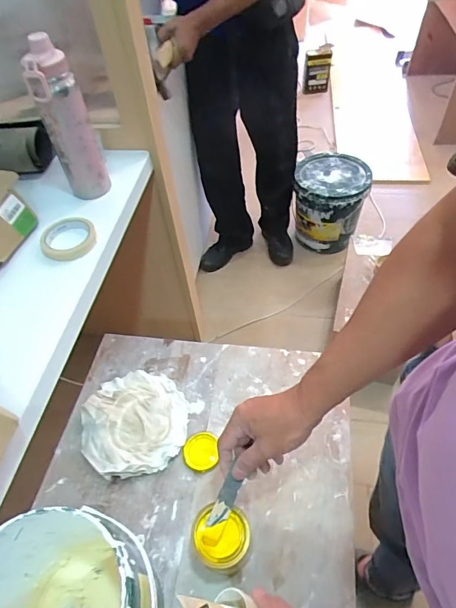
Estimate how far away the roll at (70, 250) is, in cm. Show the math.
Edges: (39, 241), (96, 241)
True size ≈ 10.2 cm
Apparent size = 96 - 39 = 57 px
Focal length ≈ 400 px
Depth = focal length * true size / apparent size = 400 * 10.2 / 57 = 71.6 cm
